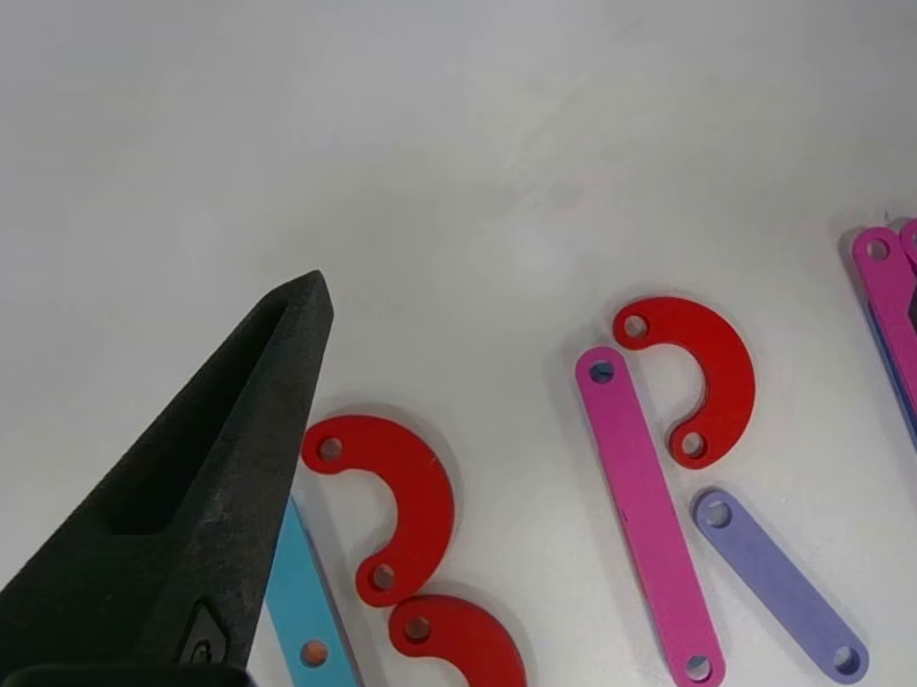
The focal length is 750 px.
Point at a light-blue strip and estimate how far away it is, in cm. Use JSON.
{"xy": [300, 601], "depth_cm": 26.1}
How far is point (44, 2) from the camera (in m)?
0.310
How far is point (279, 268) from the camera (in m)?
0.294
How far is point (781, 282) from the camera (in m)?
0.305
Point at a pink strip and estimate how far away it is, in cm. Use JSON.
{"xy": [608, 396], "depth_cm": 28.3}
